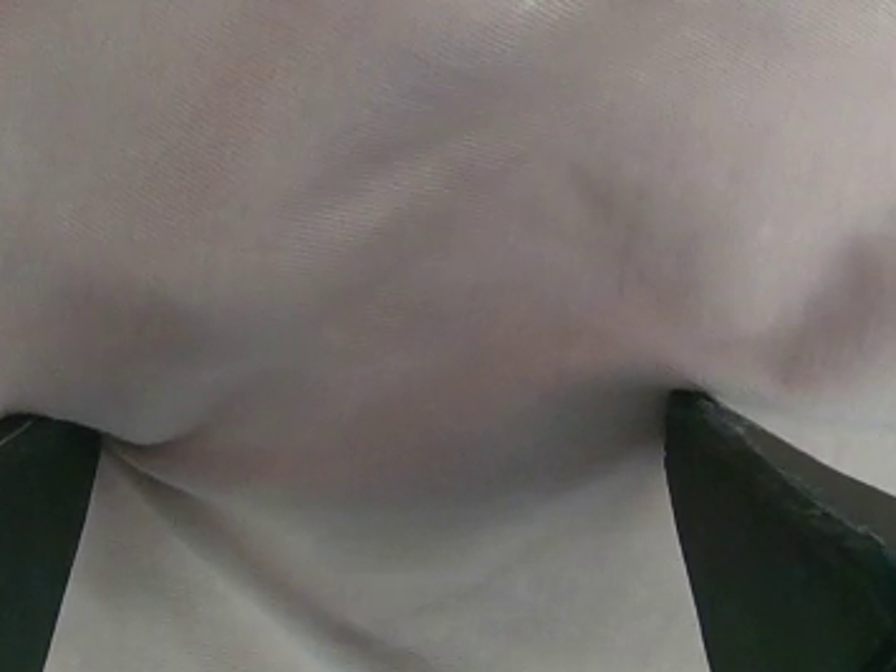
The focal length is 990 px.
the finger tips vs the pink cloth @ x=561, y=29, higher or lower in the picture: lower
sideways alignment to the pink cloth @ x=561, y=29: 0.026 m right
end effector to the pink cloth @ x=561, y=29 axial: 0.027 m
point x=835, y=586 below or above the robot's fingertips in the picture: below
